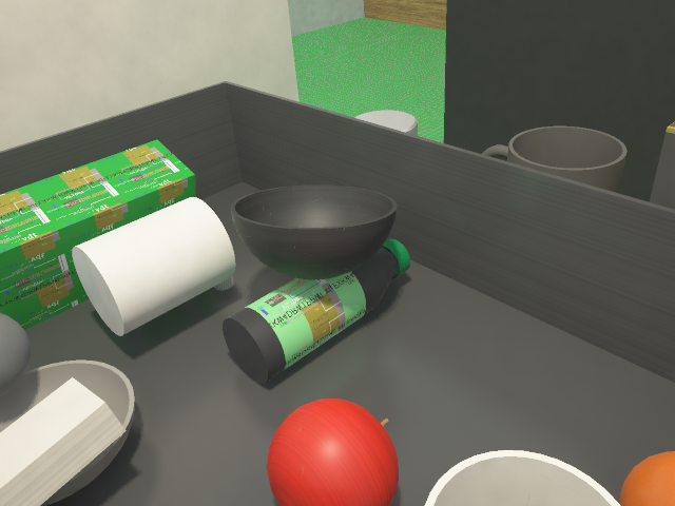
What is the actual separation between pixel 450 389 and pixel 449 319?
73 mm

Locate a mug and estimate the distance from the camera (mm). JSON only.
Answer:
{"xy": [154, 264], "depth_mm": 410}

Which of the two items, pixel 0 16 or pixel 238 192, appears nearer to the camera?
pixel 0 16

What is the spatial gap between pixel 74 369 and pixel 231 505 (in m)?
0.149

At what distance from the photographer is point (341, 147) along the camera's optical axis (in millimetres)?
531

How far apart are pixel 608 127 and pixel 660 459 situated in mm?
628

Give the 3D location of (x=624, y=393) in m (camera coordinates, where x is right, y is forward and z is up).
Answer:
(0.185, 0.379, -0.090)

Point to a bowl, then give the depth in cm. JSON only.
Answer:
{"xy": [313, 244], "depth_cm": 36.4}

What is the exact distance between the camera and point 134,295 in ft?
1.317

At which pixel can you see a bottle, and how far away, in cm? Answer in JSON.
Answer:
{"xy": [308, 313], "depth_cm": 40.5}

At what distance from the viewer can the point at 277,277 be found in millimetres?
519

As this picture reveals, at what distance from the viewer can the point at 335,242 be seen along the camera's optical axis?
0.365 metres

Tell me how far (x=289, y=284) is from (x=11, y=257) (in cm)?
20.6

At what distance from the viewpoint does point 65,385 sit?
33.4 centimetres

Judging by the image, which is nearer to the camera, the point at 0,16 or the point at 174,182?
the point at 174,182

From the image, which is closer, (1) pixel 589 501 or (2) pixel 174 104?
(1) pixel 589 501

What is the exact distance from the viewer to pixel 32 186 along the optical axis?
1.560 feet

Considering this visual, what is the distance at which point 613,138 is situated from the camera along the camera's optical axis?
47.7 cm

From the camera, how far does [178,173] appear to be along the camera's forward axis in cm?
51.1

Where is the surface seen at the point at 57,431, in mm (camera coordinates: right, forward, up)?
(-143, 301, -91)
